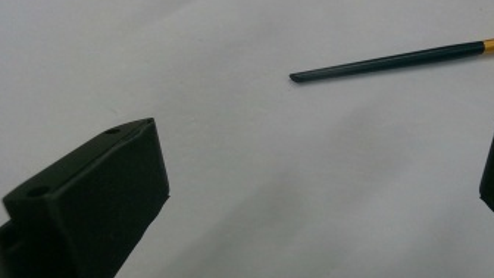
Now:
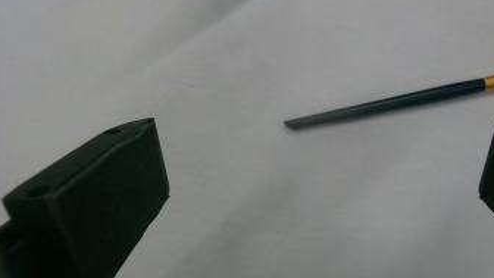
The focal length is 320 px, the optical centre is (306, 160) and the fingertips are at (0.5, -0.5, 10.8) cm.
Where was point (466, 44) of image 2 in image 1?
[467, 10]
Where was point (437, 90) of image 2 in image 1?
[438, 50]
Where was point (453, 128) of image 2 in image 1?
[453, 88]
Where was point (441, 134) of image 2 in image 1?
[441, 93]
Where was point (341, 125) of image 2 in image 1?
[345, 81]
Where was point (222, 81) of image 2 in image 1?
[229, 36]
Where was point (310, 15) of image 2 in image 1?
out of view
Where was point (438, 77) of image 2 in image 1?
[439, 39]
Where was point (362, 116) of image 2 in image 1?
[365, 73]
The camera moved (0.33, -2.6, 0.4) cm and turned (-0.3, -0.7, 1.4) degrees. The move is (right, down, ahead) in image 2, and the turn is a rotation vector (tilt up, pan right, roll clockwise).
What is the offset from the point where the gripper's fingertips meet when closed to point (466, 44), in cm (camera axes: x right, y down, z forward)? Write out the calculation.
In image 1: (467, 10)
Lens distortion: small
Without the rotation = (467, 10) rotated by (0.3, 0.7, -1.4) degrees = (469, 3)
Parallax in y = 3 - 44 = -41 px
Pixels from centre = 3 - 160 = -157 px
Depth = (focal length · move down - pixels from centre · move ahead) / parallax = (320 · (-2.6) - (-157) · 0.4) / (-41) = (-832 - (-62.8)) / (-41) = -769.2 / (-41) = 18.8 cm
Right of the camera = (x - centre x) · depth / focal length = (466 - 306) · 18.8 / 320 = 9.4 cm
Down from the camera = (y - centre y) · depth / focal length = (44 - 160) · 18.8 / 320 = -6.8 cm
Offset = (right, down, depth) - fingertips = (9.4, -6.8, 18.8) - (0.5, -0.5, 10.8) = (8.9, -6.3, 8.0) cm
Is that point where the fingertips would close? no
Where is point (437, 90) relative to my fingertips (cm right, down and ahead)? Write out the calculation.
In image 1: (438, 50)
Lens distortion: small
Without the rotation = (438, 50) rotated by (0.3, 0.7, -1.4) degrees = (440, 44)
Parallax in y = 44 - 90 = -46 px
Pixels from centre = 44 - 160 = -116 px
Depth = (focal length · move down - pixels from centre · move ahead) / parallax = (320 · (-2.6) - (-116) · 0.4) / (-46) = (-832 - (-46.4)) / (-46) = -785.6 / (-46) = 17.1 cm
Right of the camera = (x - centre x) · depth / focal length = (437 - 306) · 17.1 / 320 = 7.0 cm
Down from the camera = (y - centre y) · depth / focal length = (90 - 160) · 17.1 / 320 = -3.7 cm
Offset = (right, down, depth) - fingertips = (7.0, -3.7, 17.1) - (0.5, -0.5, 10.8) = (6.5, -3.2, 6.3) cm
Is that point where the fingertips would close? no
